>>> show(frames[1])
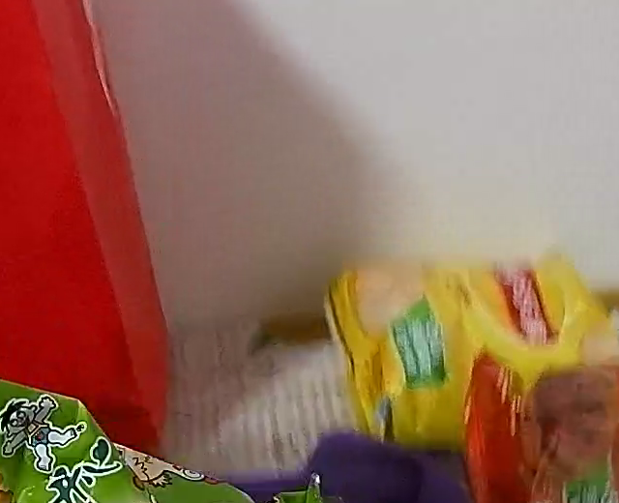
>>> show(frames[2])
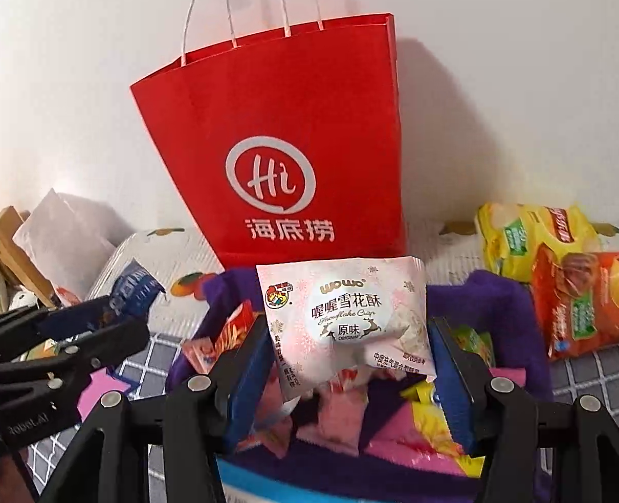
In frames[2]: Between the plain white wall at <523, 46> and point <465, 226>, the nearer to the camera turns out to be the plain white wall at <523, 46>.
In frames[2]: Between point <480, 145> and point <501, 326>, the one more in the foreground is point <501, 326>.
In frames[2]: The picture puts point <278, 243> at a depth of thirty-four centimetres.
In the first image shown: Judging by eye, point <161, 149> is thirty-one centimetres from the camera.
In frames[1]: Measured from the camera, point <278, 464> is twenty-nine centimetres away.
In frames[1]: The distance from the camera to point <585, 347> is thirty centimetres.
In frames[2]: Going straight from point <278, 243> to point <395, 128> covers eighteen centimetres.
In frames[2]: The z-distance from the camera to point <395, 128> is twenty-two centimetres.
